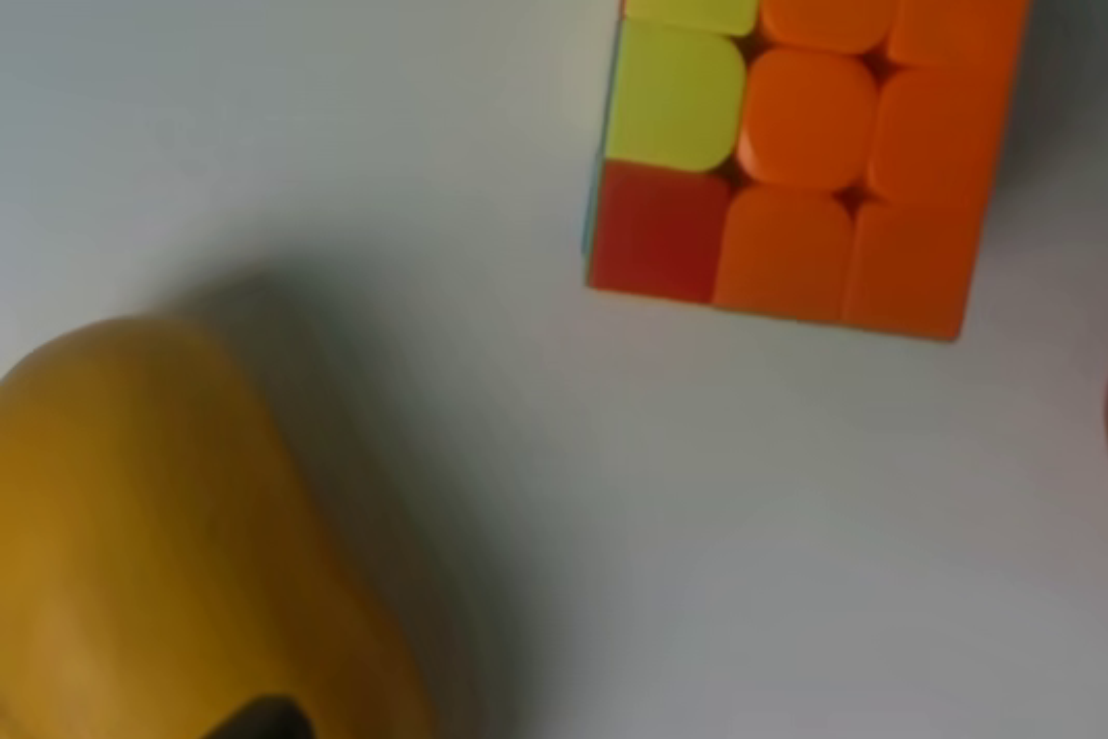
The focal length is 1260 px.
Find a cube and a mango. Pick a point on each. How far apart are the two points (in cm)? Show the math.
Cube: pixel (810, 119), depth ≈ 17.9 cm
Mango: pixel (189, 609), depth ≈ 19.6 cm
Difference in the image plane ≈ 11.8 cm
Depth difference = 19.6 − 17.9 = 1.7 cm
Straight-line distance = √(difference in the image plane² + depth difference²) = √(11.8² + 1.7²) = 11.9 cm
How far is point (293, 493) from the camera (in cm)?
21.3
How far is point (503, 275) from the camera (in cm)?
23.9
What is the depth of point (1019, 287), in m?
0.24
